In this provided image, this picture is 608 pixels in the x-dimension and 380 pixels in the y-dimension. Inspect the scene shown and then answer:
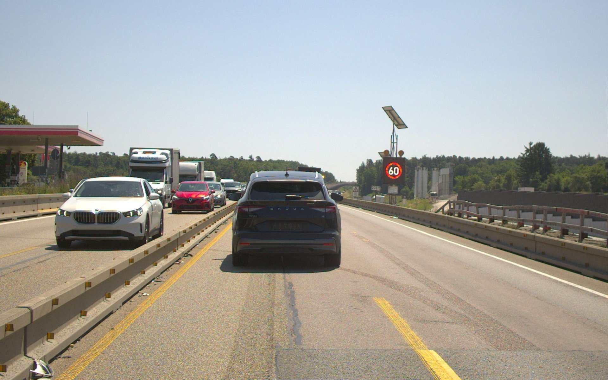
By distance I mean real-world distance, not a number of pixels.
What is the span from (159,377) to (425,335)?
10.5 ft

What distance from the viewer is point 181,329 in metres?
10.8

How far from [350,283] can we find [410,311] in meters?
3.30

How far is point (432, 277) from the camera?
1678 centimetres

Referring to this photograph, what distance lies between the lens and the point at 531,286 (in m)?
15.8

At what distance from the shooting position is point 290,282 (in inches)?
620

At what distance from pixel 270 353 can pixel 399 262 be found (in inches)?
410

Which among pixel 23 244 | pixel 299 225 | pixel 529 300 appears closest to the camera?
pixel 529 300

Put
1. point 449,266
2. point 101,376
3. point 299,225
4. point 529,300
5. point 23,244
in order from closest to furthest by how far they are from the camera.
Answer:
point 101,376
point 529,300
point 299,225
point 449,266
point 23,244

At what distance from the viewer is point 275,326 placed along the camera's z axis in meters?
11.1

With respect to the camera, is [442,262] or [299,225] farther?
[442,262]

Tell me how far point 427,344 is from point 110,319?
3.28 metres

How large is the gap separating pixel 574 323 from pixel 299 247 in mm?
5852

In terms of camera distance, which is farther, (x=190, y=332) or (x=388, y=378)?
(x=190, y=332)

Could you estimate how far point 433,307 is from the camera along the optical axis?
12774 mm

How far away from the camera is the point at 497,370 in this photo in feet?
28.6

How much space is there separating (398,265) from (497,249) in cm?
675

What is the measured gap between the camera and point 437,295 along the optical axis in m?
14.1

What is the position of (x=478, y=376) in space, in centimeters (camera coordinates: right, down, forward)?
(138, 148, 848)

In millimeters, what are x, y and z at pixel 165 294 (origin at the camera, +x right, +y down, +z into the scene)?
(-1780, 1392, 14111)

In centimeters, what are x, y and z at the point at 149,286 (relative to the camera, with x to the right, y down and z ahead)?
(-200, 131, 1423)

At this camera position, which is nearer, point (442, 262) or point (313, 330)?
point (313, 330)

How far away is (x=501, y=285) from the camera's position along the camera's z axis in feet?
51.5
